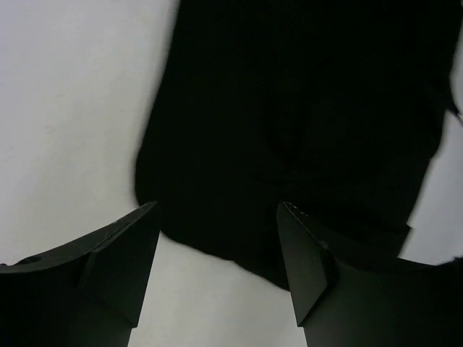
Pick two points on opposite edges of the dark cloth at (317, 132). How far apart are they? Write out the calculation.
Actual size: about 30.6 cm
Endpoints: (156, 98), (431, 157)
Size in pixels = sqrt((431 - 156)^2 + (157 - 98)^2) = 281 px
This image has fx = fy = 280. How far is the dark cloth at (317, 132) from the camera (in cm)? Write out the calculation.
Distance = focal length * actual size / size in pixels = 280 * 30.6 / 281 = 30.5 cm
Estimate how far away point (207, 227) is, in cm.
31.1
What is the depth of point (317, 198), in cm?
29.7
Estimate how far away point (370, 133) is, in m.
0.293
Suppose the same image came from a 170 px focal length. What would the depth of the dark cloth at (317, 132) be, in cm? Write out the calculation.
Distance = focal length * actual size / size in pixels = 170 * 30.6 / 281 = 18.5 cm
